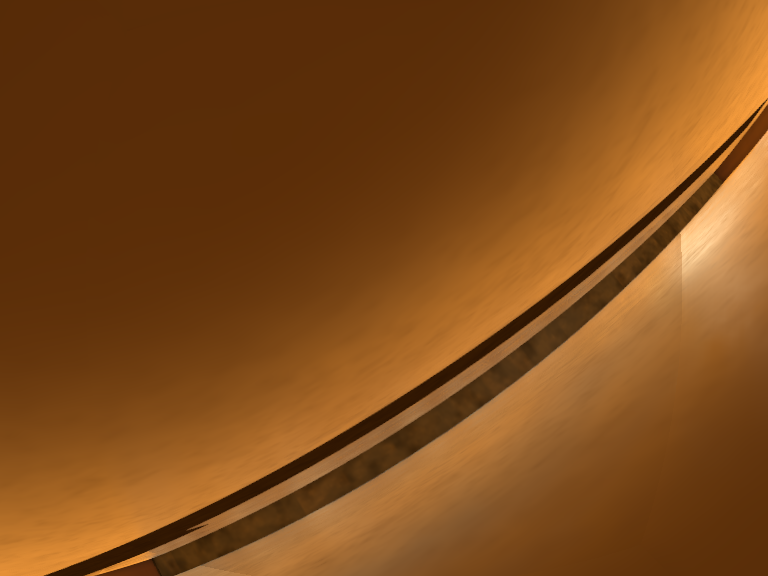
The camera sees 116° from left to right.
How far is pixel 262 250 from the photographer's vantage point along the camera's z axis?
0.422 feet

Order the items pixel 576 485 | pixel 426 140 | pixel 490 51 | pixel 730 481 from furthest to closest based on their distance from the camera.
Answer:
pixel 576 485 > pixel 426 140 > pixel 490 51 > pixel 730 481

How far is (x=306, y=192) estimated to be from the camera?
0.118m

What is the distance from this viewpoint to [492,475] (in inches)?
11.92

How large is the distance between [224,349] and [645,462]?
0.644 ft

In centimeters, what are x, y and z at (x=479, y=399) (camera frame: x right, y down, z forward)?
(52.9, 61.8, 199.9)

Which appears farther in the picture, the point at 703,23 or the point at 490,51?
the point at 703,23

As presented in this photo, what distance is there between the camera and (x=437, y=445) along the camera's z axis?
4.141 feet

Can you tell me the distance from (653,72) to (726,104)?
1.875 ft

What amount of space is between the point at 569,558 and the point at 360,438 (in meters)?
0.981

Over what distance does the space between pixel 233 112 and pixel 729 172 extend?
4459mm

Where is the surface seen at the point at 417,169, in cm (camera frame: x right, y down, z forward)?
(1.3, -4.6, 14.2)

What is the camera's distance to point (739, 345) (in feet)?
0.425

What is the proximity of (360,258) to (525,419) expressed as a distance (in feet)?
1.386

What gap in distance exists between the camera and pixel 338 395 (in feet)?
1.264

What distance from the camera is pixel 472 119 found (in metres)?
0.134

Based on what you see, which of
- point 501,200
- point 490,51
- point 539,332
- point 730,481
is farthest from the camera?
point 539,332

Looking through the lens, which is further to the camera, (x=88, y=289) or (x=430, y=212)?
(x=430, y=212)

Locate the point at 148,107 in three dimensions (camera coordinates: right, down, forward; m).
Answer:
(-0.050, -0.039, 0.064)

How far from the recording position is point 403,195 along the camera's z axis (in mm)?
152

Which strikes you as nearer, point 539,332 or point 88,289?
point 88,289

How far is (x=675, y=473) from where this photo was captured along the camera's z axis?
0.095 meters

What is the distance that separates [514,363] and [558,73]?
6.967 ft
